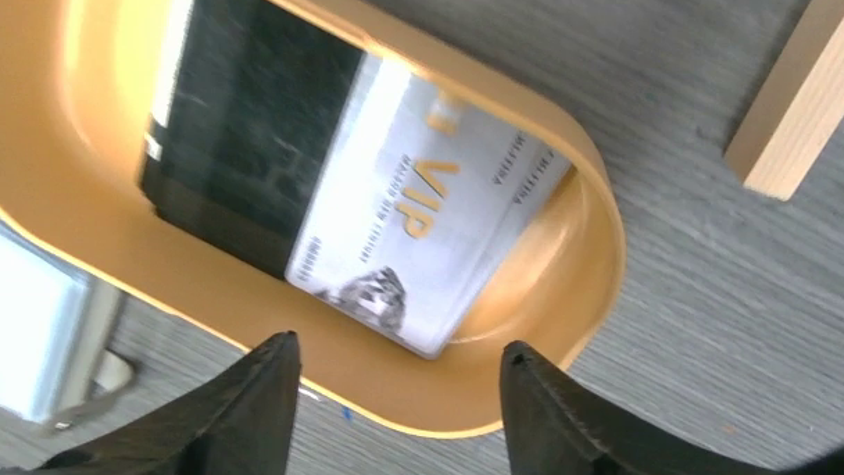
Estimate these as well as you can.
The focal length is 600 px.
Question: Where should a robot be, right or left of the wooden tray at (x=50, y=3), to push it away from the side edge of the picture it's nearest?
Answer: left

Question: Suppose the robot wants the wooden tray at (x=50, y=3) dead centre in its view. Should it rotate the camera right or left?
Answer: left

